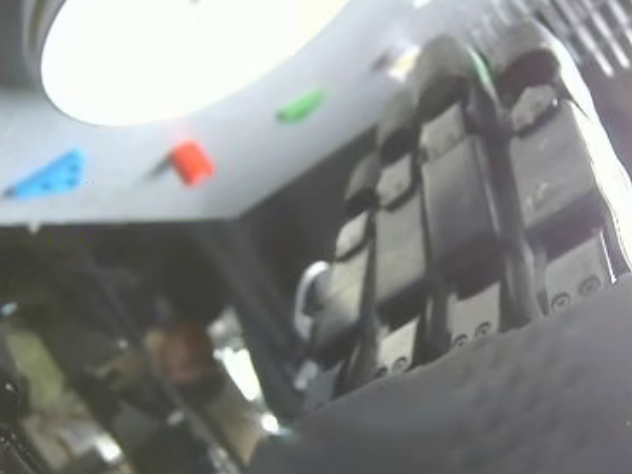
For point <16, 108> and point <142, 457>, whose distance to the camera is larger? point <142, 457>
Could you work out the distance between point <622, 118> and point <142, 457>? 204.5 cm
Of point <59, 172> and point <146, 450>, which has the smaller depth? point <59, 172>
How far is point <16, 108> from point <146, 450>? 214.5 cm
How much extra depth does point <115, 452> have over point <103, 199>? 165.7 cm
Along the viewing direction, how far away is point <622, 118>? 92.3 cm
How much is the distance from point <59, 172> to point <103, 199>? 12.4 cm
